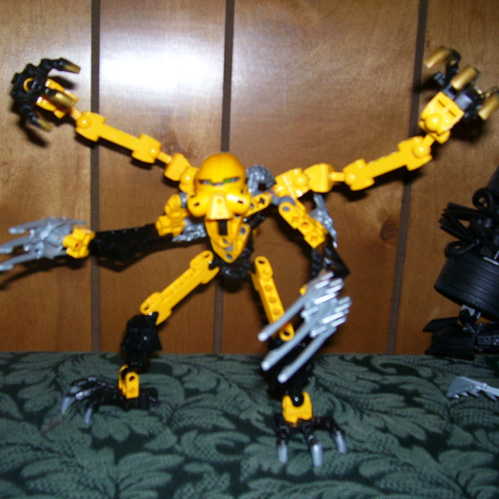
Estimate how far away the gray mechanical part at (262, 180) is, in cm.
40.3
